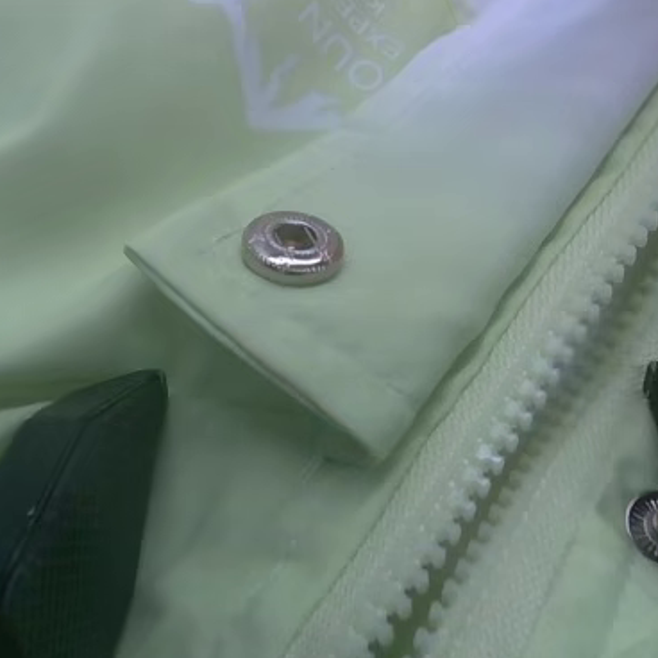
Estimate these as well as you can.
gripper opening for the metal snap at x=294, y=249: 0.013 m.
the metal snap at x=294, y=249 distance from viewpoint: 0.090 m.
